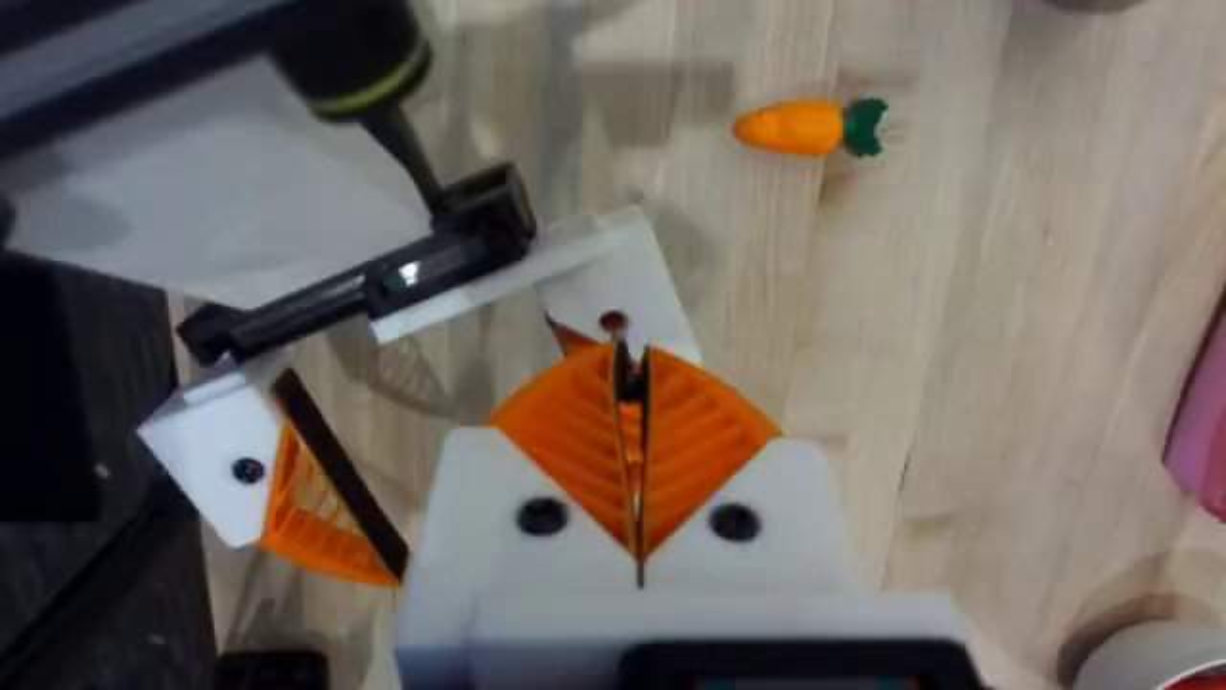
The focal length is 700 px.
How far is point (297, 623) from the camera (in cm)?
45.9
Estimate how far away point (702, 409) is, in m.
0.172
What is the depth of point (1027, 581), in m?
0.512
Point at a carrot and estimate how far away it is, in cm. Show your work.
Position in the image: (801, 127)
Endpoints: (734, 127), (876, 127)
Size in the image = 876 − 734 = 142 px
Real size ≈ 7.3 cm
Distance = focal length × real size / size in the image = 700 × 7.3 / 142 = 36.0 cm
